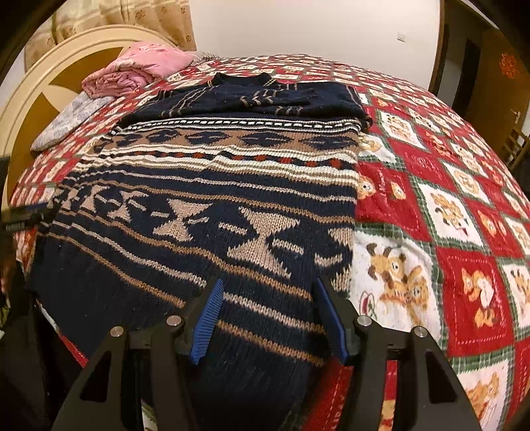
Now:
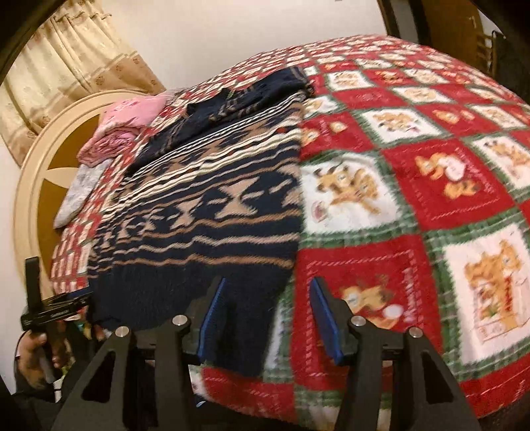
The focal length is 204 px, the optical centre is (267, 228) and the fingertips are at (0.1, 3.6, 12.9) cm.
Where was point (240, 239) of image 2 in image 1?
[262, 310]
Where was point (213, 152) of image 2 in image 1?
[234, 144]
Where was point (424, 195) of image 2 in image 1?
[459, 316]
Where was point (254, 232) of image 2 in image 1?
[284, 307]
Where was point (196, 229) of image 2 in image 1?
[193, 257]
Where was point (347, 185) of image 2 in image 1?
[399, 280]
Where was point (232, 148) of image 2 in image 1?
[262, 151]
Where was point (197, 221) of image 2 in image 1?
[197, 247]
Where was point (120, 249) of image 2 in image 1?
[80, 224]
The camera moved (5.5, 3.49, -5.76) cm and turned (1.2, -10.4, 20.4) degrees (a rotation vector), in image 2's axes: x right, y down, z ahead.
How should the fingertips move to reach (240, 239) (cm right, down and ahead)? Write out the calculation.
Match in image 1: (262, 310)
Lens distortion: small
Corrected for the turn = (262, 310) rotated by (-1.2, 10.4, -20.4) degrees = (330, 307)
Disparity in x = 330 - 240 = 90 px
Pixels from centre = 330 - 267 = 63 px
Depth = (focal length * move right - pixels from centre * move ahead) / disparity = (204 * 5.5 - 63 * (-5.76)) / 90 = (1122 - (-362.88)) / 90 = 1484.88 / 90 = 16.5 cm
Right of the camera = (x - centre x) * depth / focal length = (240 - 267) * 16.5 / 204 = -2.2 cm
Down from the camera = (y - centre y) * depth / focal length = (239 - 228) * 16.5 / 204 = 0.9 cm
Offset = (right, down, depth) - fingertips = (-2.2, 0.9, 16.5) - (0.1, 3.6, 12.9) = (-2.3, -2.7, 3.6) cm
Between the fingers? no
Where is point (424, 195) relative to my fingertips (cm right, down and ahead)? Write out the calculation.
Match in image 1: (459, 316)
Lens distortion: too large to triangulate
Depth by eye ≈ 11.5 cm
Right of the camera ≈ 11.6 cm
Down from the camera ≈ -2.4 cm
Offset = (right, down, depth) - fingertips = (11.6, -2.4, 11.5) - (0.1, 3.6, 12.9) = (11.5, -6.0, -1.4) cm
Between the fingers? no
